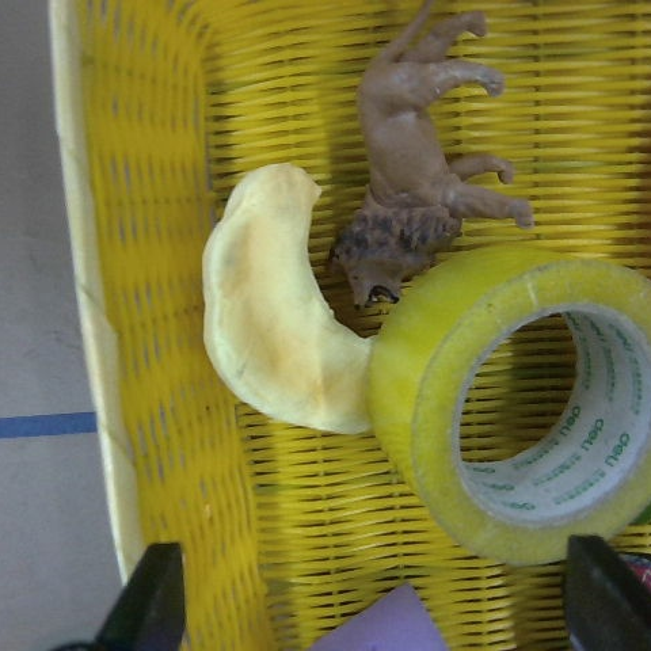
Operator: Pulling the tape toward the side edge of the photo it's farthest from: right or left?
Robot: Left.
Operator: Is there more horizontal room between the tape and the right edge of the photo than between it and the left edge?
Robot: No.
